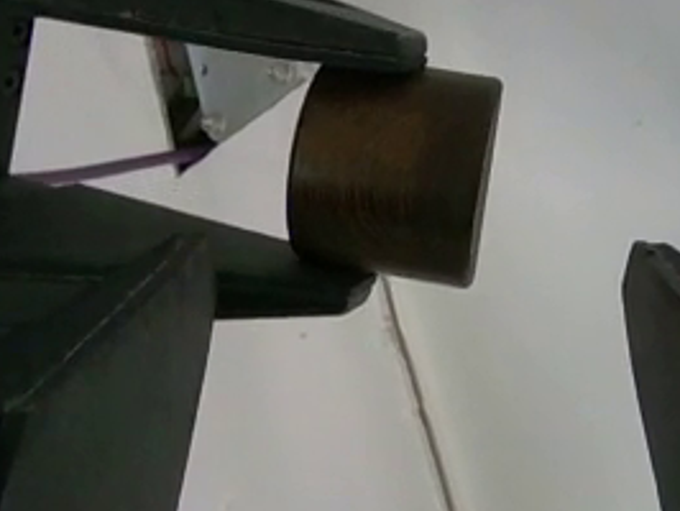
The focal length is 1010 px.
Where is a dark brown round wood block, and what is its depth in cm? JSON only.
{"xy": [392, 152], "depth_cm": 15.5}
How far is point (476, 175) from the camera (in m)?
0.153
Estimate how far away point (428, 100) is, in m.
0.158
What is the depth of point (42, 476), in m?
0.085
